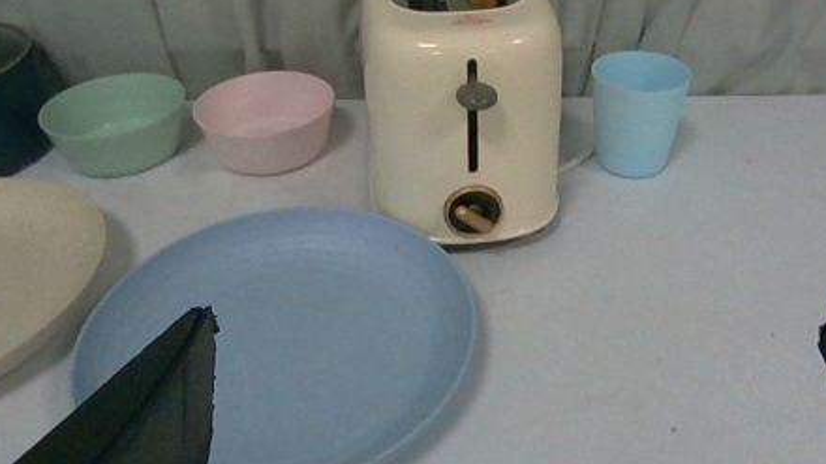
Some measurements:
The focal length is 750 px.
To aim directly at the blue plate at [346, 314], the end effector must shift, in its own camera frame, down.
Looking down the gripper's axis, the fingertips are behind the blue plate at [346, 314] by 27.7 cm.
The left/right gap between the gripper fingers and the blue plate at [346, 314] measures 6.1 cm to the left.
